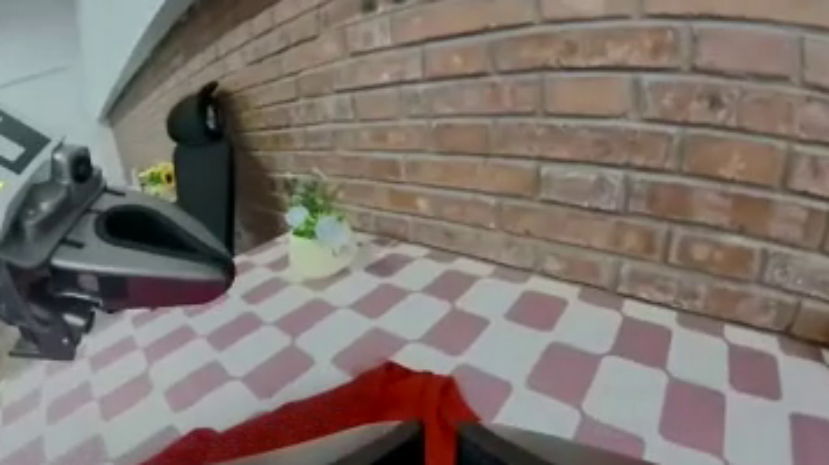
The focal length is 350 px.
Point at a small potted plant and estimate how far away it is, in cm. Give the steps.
Position in the image: (326, 259)
Opposite edges: (314, 175), (324, 274)
Size in pixels = sqrt((324 - 314)^2 + (274 - 175)^2) = 100 px
Actual size: about 17.5 cm
Distance from the camera = focal length * actual size / size in pixels = 350 * 17.5 / 100 = 61.2 cm
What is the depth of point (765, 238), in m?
0.319
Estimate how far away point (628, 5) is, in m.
0.317
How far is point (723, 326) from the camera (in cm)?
37.2
